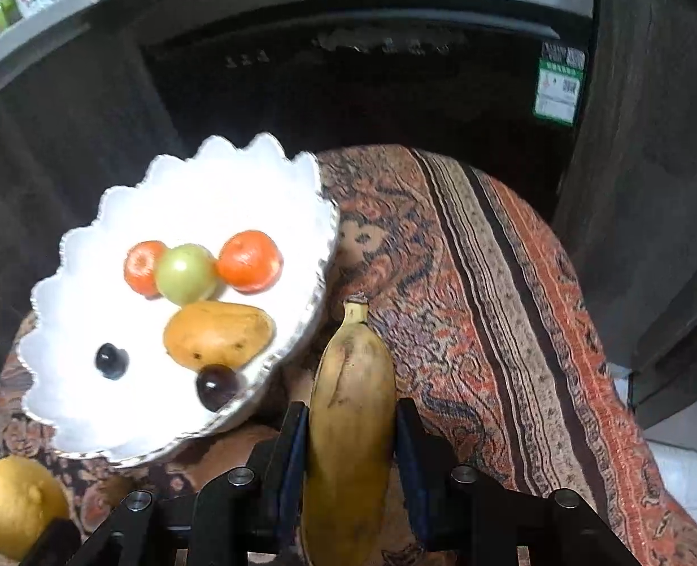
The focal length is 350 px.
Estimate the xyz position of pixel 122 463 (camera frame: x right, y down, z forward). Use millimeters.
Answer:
(-110, 84, 125)

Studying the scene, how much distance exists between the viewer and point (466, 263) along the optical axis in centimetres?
24.9

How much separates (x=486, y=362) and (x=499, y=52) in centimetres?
29.1

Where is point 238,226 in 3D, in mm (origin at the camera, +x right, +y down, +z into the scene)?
(-98, -52, 297)

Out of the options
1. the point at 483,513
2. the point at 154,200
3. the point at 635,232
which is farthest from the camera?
the point at 635,232

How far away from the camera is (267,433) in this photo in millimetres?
160

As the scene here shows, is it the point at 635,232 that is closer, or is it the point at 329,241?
the point at 329,241

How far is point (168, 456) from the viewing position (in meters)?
0.146

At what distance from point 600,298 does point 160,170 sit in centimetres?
62.2

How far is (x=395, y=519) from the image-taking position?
0.151 m

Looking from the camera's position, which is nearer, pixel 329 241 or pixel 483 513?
pixel 483 513

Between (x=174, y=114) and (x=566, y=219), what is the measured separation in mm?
615

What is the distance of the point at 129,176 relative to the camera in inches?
19.62

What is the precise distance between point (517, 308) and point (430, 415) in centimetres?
9.6

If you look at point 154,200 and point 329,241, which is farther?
point 154,200

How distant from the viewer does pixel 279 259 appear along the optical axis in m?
0.249

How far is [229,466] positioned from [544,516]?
140 millimetres

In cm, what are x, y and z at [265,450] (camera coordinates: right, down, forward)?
(-2.4, 4.7, 8.8)

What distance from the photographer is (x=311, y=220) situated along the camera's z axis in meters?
0.232

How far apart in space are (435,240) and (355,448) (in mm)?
200

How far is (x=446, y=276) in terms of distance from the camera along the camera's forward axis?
242mm

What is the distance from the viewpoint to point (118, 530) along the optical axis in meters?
0.047

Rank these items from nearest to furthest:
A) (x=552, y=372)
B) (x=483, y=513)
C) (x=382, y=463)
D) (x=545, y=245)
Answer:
1. (x=483, y=513)
2. (x=382, y=463)
3. (x=552, y=372)
4. (x=545, y=245)
